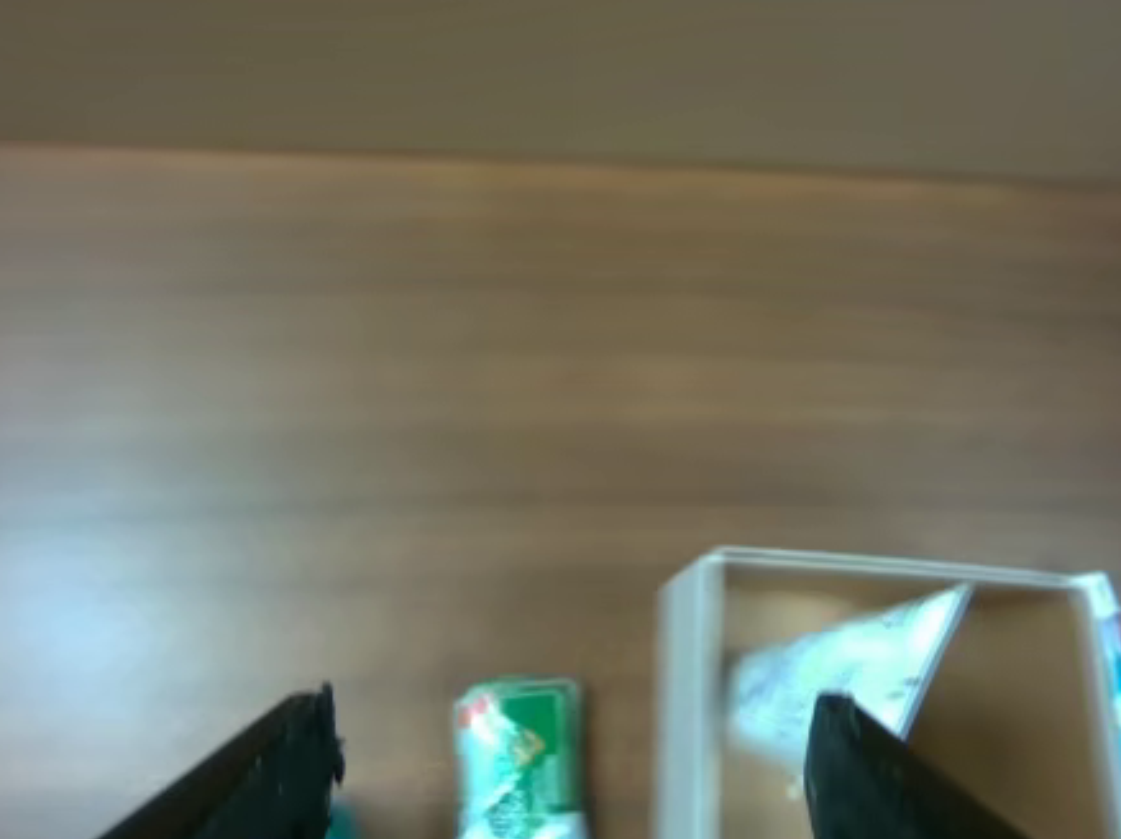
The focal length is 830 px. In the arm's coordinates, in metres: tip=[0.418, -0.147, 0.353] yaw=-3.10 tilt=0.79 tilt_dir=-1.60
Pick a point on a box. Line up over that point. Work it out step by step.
Box: at (1017, 720)
Where the gripper would land: (521, 725)
Error right in the image: about 0.261 m
Error up in the image: about 0.004 m
Image right, in the arm's axes = (cos(yaw), sin(yaw)) = (cos(-3.10), sin(-3.10)) = (-0.999, -0.042)
Image up, in the arm's axes = (-sin(yaw), cos(yaw)) = (0.042, -0.999)
Move = error right * image right + error up * image up = 0.261 * (-0.999, -0.042) + 0.004 * (0.042, -0.999) = (-0.261, -0.015) m
Goal = tip + move = (0.418, -0.147) + (-0.261, -0.015) = (0.157, -0.162) m
Length of the move = sqrt((-0.261)^2 + (-0.015)^2) = 0.261 m
Lined up before the move (within 0.02 m)? 0.261 >= 0.02, so no
